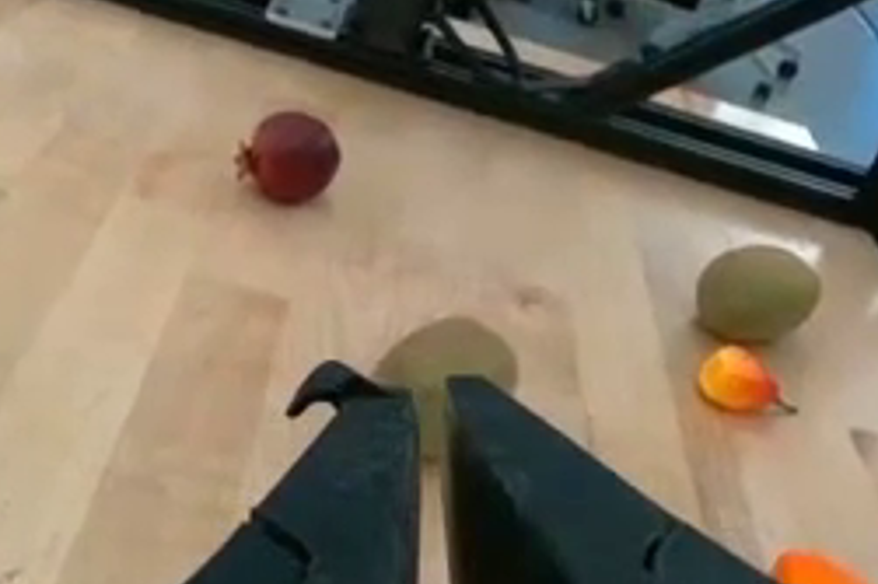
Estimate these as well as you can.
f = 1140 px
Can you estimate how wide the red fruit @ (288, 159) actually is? 0.045 metres
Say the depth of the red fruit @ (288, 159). 0.582 metres
